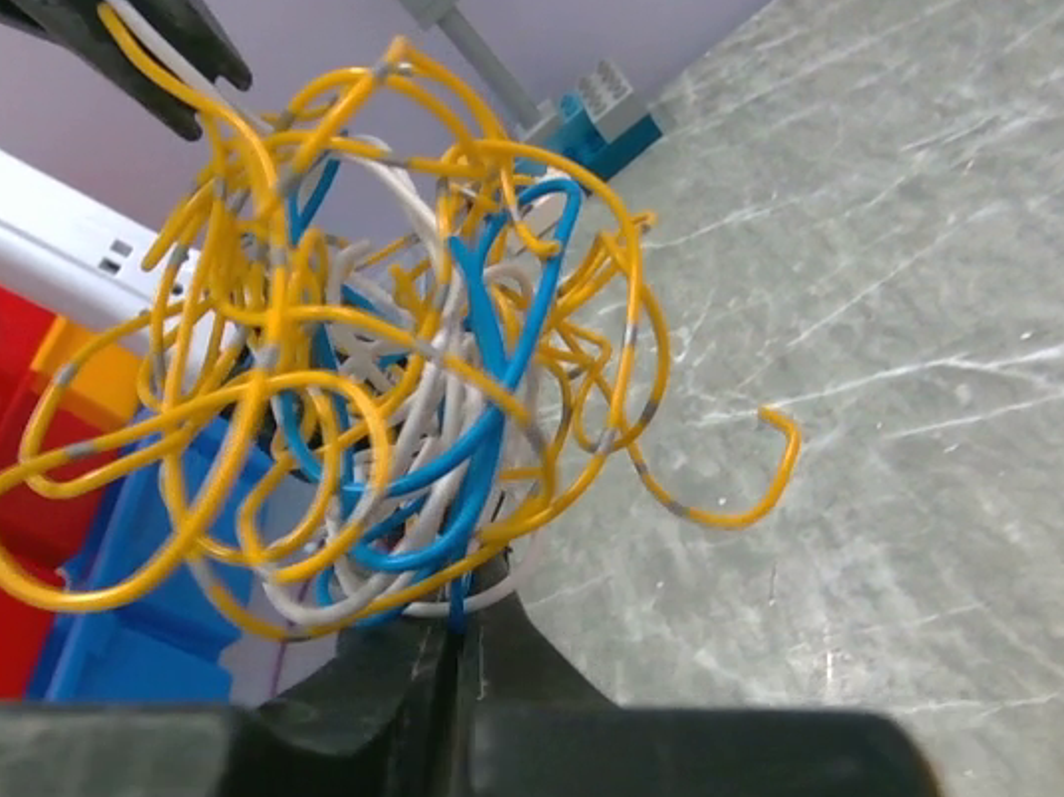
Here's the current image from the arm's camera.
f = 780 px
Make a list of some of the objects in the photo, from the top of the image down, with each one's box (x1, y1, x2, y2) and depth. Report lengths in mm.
- yellow object: [30, 316, 139, 431]; 581 mm
- blue plastic bin: [28, 419, 270, 702]; 495 mm

